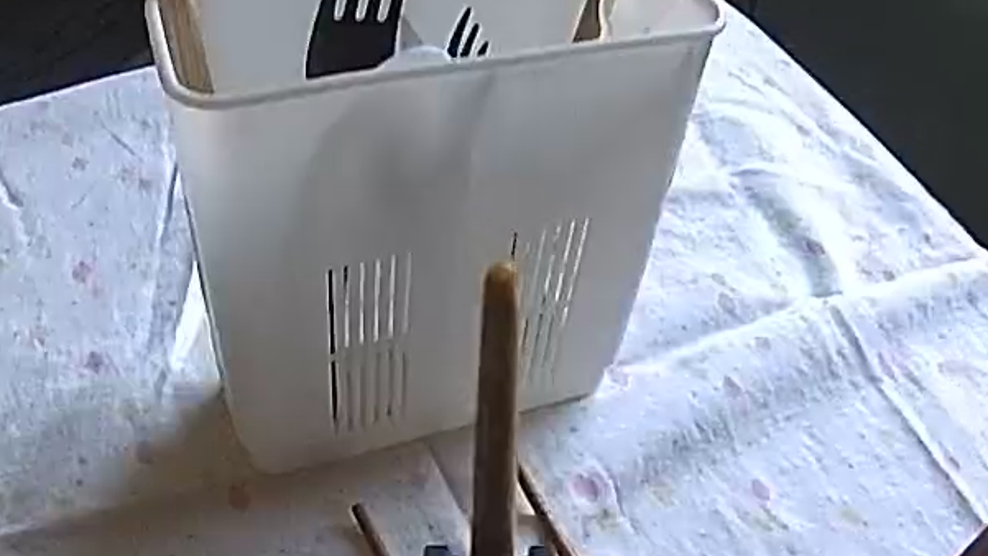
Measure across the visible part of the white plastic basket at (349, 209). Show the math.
Physical size ≈ 13.5 cm
Opposite edges: (195, 228), (686, 123)
Size in the image = √((686 - 195)² + (228 - 123)²) = 502 px
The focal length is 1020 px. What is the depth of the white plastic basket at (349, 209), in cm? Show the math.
Depth = focal length · physical size / size in the image = 1020 · 13.5 / 502 = 27.4 cm
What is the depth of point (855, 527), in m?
0.342
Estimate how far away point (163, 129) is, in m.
0.452
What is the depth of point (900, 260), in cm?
43.4
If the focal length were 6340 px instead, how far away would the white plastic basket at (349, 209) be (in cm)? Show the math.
Depth = focal length · physical size / size in the image = 6340 · 13.5 / 502 = 170.5 cm
